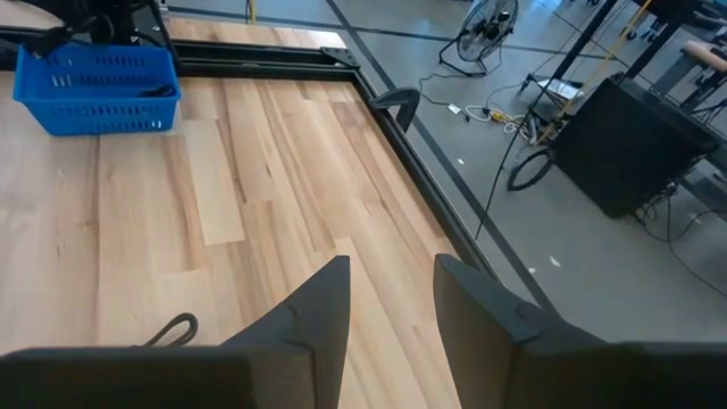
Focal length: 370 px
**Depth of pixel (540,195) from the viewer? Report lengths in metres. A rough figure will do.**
2.1 m.

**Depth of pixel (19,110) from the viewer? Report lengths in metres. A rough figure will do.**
0.4 m.

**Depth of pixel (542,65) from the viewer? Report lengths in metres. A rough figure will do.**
3.5 m.

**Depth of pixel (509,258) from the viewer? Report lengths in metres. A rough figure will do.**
1.7 m.

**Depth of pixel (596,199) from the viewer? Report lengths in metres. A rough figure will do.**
2.2 m.

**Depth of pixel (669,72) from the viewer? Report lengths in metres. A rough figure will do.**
2.1 m.

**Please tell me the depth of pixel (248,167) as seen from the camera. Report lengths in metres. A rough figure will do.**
Its depth is about 0.5 m.

